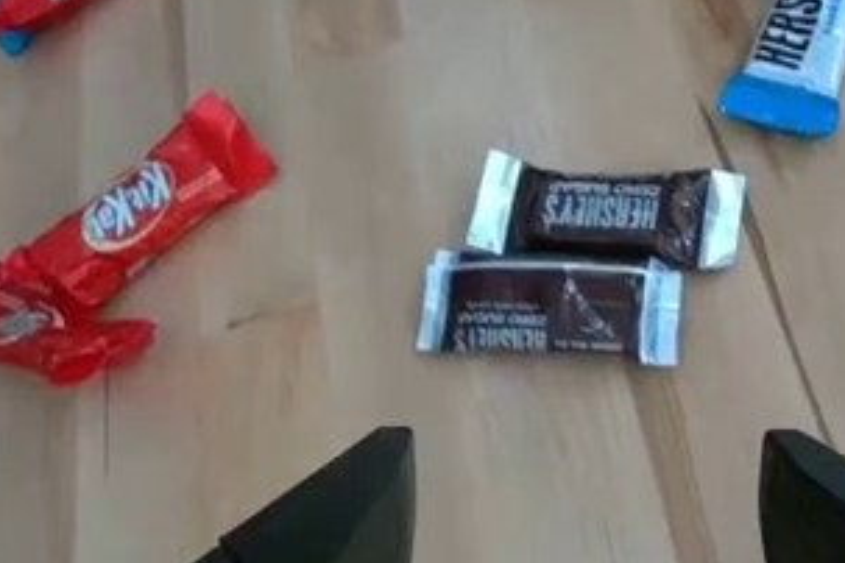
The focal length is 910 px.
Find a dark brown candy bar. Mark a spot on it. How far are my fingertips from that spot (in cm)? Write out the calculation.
Where the fingertips would meet: at (611, 480), depth: about 10.9 cm
Dark brown candy bar: at (506, 305), depth: about 25.9 cm
Forward = object depth - fingertip depth = 25.9 - 10.9 = 15.0 cm
Right of the fingertips: about -1.5 cm
Down from the fingertips: about -2.4 cm
Total distance = sqrt(forward^2 + right^2 + down^2) = sqrt(15.0^2 + (-1.5)^2 + (-2.4)^2) = 15.3 cm
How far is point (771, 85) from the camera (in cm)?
26.1
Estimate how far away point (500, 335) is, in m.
0.257
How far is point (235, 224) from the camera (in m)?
0.309
